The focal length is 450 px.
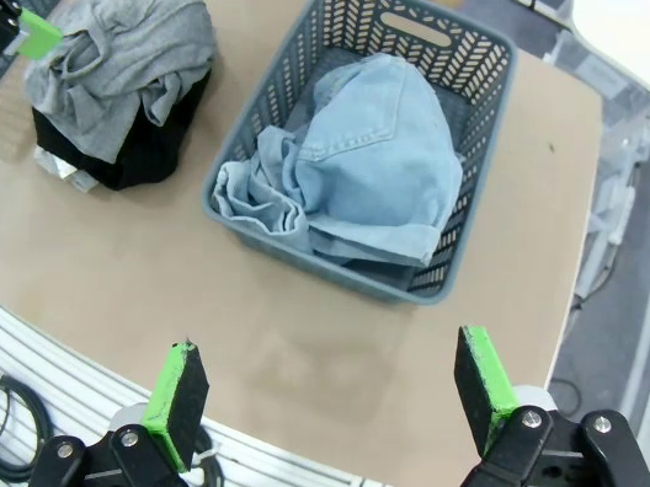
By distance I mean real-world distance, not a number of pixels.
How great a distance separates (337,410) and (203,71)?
391 mm

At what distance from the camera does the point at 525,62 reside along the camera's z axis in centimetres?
56.0

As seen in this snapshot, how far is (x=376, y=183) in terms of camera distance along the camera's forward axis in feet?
1.198

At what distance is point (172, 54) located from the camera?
0.420 metres

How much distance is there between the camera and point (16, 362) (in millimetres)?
567

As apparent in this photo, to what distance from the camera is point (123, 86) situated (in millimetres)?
410

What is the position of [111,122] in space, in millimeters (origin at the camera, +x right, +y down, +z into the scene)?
(-225, -127, 424)

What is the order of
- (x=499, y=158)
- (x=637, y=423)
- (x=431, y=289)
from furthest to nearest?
(x=637, y=423), (x=499, y=158), (x=431, y=289)

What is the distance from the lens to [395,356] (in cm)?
46.2

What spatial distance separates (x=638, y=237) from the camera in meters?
1.447

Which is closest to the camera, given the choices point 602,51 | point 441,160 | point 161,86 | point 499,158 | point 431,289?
point 441,160

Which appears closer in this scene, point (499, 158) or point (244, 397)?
point (244, 397)

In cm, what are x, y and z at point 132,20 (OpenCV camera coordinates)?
(-20.7, -23.8, 40.8)

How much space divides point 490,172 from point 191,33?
1.246 feet

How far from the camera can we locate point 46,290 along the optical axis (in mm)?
457

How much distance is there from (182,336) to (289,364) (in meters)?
0.118

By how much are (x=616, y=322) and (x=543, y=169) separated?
120.5cm

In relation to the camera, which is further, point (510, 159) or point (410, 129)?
point (510, 159)

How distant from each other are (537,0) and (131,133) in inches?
75.58

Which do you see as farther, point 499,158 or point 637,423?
point 637,423

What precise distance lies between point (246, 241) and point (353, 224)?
12.6 centimetres

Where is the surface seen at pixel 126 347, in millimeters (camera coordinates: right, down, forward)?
(-218, 113, 450)

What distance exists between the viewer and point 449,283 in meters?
0.352
